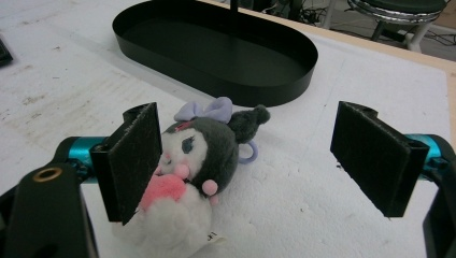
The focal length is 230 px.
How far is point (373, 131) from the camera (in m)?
0.085
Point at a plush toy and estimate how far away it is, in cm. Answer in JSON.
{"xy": [167, 229], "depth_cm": 11.9}
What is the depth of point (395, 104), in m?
0.267
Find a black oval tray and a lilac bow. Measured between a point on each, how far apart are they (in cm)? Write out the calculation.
Black oval tray: pixel (231, 53), depth ≈ 33.2 cm
Lilac bow: pixel (217, 111), depth ≈ 18.0 cm
Gap in the image plane ≈ 9.5 cm
Depth gap = 33.2 - 18.0 = 15.2 cm
Straight-line distance = sqrt(gap in the image plane^2 + depth gap^2) = sqrt(9.5^2 + 15.2^2) = 17.9 cm
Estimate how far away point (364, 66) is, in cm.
32.0
